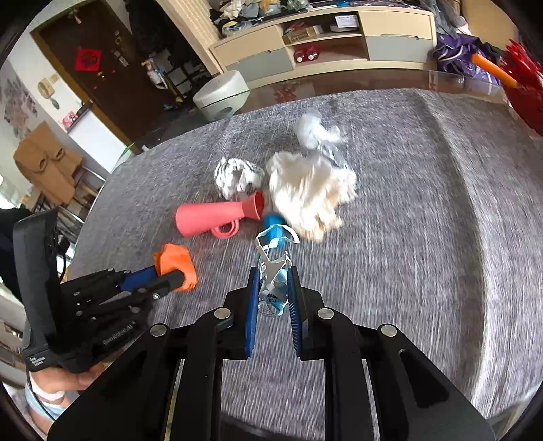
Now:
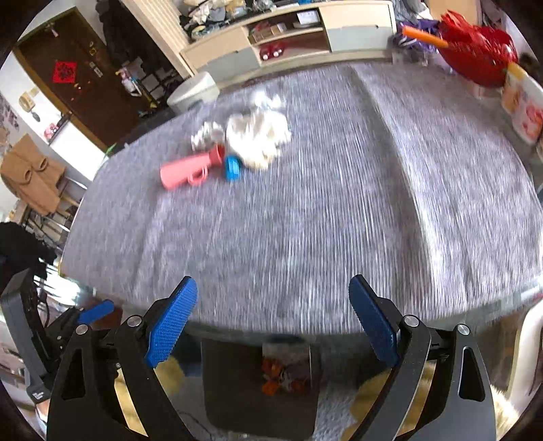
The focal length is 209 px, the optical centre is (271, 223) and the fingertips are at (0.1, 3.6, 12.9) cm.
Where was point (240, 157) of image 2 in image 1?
[286, 219]
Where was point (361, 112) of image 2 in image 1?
[440, 171]
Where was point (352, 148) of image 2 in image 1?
[431, 230]
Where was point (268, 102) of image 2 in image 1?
[325, 135]
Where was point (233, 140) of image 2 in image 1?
[280, 197]
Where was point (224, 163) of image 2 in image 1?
[262, 220]
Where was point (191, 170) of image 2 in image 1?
[217, 219]
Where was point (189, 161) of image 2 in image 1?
[215, 207]
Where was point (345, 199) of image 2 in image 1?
[416, 306]
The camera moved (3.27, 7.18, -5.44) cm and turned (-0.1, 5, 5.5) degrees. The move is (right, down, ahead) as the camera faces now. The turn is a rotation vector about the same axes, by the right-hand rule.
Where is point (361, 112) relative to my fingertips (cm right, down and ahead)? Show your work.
Match in image 1: (440, 171)
Lens distortion: too large to triangulate
Depth by eye ≈ 21.8 cm
Right of the camera ≈ 11.3 cm
Down from the camera ≈ -13.8 cm
From the fingertips = (right, down, depth) - fingertips = (11.3, -13.8, 21.8) - (0.1, 3.6, 12.9) = (11.2, -17.4, 8.9) cm
Between the fingers? no
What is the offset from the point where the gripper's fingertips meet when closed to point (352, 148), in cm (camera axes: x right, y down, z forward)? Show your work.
Match in image 1: (431, 230)
Lens distortion: too large to triangulate
Depth by eye ≈ 19.8 cm
Right of the camera ≈ 8.6 cm
Down from the camera ≈ -7.8 cm
From the fingertips = (right, down, depth) - fingertips = (8.6, -7.8, 19.8) - (0.1, 3.6, 12.9) = (8.5, -11.4, 6.9) cm
Between the fingers? no
